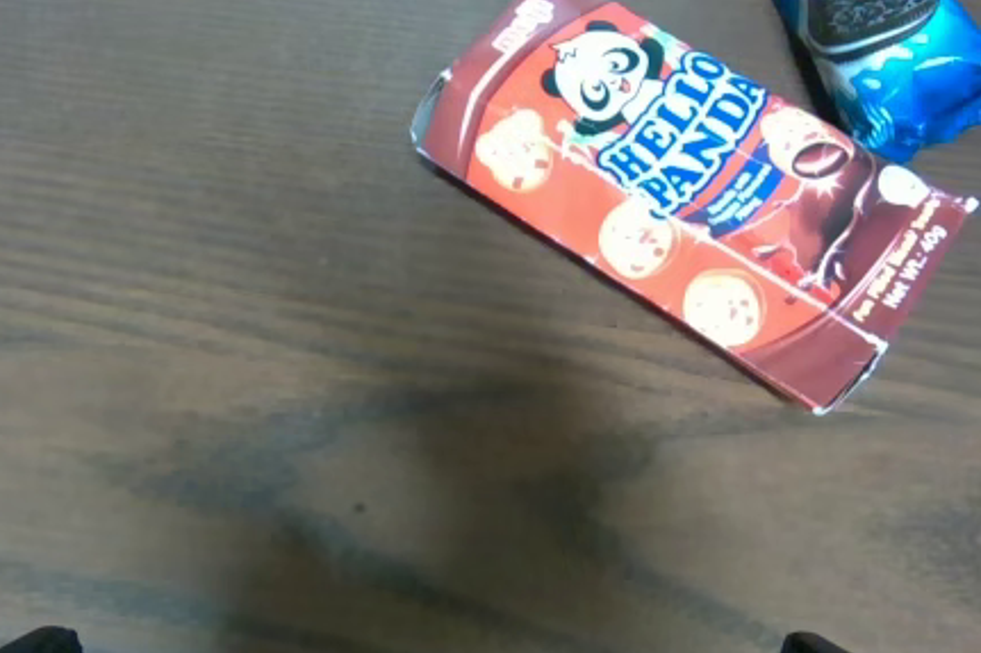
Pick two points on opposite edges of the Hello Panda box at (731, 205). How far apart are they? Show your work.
Actual size ≈ 13.7 cm
Opposite edges: (474, 46), (905, 313)
Size in the image = sqrt((905 - 474)^2 + (313 - 46)^2) = 507 px
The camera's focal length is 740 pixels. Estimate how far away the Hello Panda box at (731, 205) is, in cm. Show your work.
Distance from the camera = focal length * actual size / size in the image = 740 * 13.7 / 507 = 20.0 cm
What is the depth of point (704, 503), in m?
0.207
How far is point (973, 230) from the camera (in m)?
0.245
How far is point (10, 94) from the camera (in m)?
0.249
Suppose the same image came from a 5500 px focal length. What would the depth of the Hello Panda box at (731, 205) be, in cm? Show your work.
Distance from the camera = focal length * actual size / size in the image = 5500 * 13.7 / 507 = 148.6 cm
